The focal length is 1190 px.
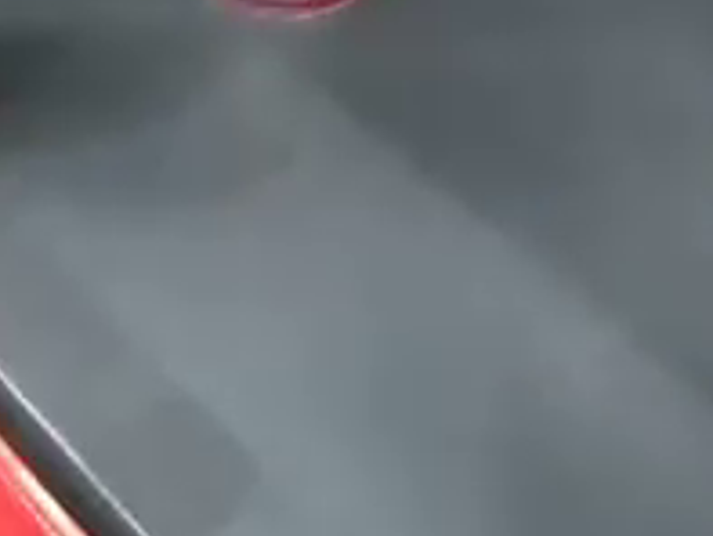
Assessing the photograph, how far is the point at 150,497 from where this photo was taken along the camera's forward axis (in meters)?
0.282

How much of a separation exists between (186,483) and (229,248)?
6.8 cm

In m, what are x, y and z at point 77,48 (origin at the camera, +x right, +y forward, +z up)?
(-0.087, 0.356, 0.067)

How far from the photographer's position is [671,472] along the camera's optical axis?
0.302 m

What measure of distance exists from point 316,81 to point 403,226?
2.23 inches

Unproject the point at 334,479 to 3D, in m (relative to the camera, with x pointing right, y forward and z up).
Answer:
(-0.007, 0.290, -0.050)

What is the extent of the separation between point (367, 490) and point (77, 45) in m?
0.164

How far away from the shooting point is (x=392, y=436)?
0.975 ft

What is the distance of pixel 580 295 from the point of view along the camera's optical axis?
0.325 m

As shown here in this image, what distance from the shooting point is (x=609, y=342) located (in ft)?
1.046

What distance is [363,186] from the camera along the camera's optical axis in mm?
337

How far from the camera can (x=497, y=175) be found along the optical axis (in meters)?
0.343

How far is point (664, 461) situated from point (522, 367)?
0.126 feet

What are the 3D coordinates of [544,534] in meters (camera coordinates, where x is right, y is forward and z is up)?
(0.041, 0.289, -0.061)

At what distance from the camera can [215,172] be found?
334 mm

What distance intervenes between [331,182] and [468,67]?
62 millimetres

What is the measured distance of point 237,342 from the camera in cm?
30.6

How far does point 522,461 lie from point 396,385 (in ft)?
0.113
